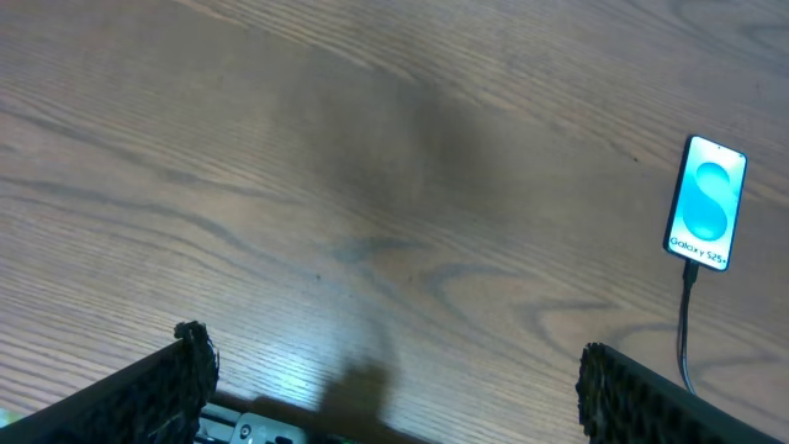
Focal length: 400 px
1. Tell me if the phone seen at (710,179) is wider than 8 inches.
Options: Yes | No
No
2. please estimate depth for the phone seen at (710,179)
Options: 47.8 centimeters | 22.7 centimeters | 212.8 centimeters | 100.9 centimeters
47.8 centimeters
